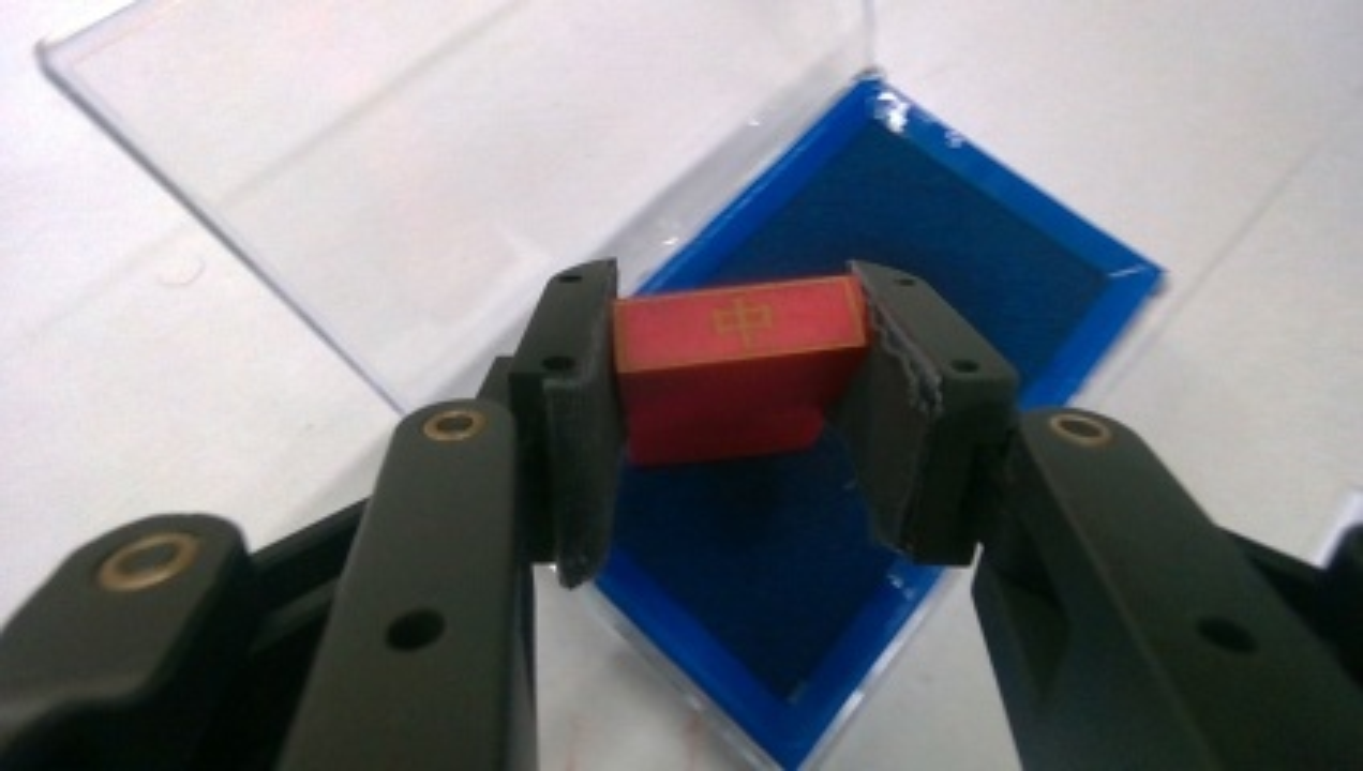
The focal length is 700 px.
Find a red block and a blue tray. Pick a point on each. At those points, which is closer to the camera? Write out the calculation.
Red block: at (734, 358), depth ≈ 9.8 cm
Blue tray: at (750, 573), depth ≈ 12.8 cm
Depths: 9.8 < 12.8
Closer: red block
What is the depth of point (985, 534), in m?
0.084
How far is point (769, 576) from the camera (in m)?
0.128
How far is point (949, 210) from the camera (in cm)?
16.0
